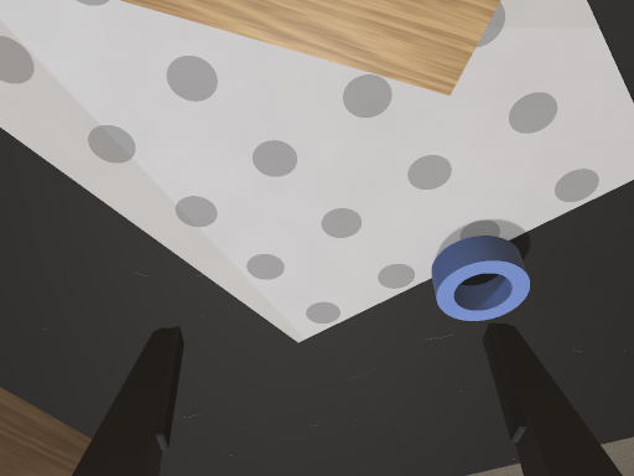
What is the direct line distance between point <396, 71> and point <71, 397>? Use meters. around 0.36 m
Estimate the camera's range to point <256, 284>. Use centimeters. around 34 cm
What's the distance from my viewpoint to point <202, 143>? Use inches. around 11 in
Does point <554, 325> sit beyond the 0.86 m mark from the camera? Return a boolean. false
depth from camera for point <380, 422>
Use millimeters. around 460 mm
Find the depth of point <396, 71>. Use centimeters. around 19 cm
